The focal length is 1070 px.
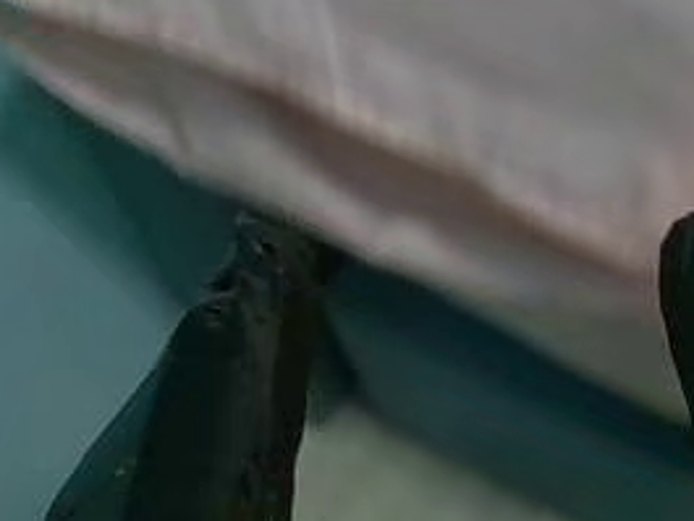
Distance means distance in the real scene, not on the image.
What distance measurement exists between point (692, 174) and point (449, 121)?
69mm

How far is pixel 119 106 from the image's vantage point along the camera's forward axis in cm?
37.5

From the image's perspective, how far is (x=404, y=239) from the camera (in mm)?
356

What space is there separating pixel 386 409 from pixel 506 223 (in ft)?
1.594

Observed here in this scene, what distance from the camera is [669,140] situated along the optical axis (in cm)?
26.4

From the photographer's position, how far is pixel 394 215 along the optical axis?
13.75 inches

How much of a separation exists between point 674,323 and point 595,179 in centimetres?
18.3

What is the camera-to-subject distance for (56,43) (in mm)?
359

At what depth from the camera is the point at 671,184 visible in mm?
270

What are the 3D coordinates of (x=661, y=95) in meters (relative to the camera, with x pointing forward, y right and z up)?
(0.259, 0.077, 0.040)

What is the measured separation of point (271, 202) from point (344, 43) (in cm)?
10.1

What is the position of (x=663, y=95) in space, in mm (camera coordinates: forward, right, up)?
(258, 78, 40)

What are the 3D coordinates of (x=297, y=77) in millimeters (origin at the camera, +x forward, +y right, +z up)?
(314, -14, 54)

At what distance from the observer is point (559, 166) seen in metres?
0.287

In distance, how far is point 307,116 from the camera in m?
0.327

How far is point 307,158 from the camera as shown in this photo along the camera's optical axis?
0.347m

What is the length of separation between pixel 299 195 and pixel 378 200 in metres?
0.033

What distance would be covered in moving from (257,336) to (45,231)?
51.4 cm
